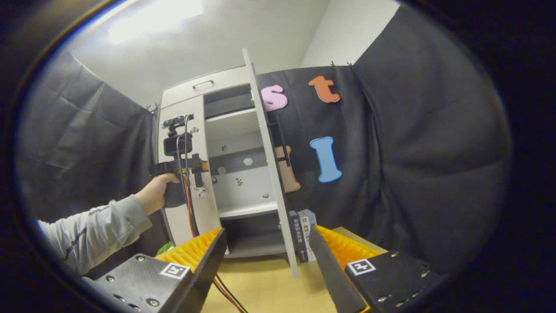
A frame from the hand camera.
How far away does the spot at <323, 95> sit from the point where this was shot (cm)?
103.9 centimetres
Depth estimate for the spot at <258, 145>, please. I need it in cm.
91.9 centimetres
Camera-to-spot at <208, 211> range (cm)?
54.9 centimetres
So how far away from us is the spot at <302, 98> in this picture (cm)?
105.4 centimetres
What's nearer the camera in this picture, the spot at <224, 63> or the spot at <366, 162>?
the spot at <366, 162>
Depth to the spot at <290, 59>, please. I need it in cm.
230.7 centimetres
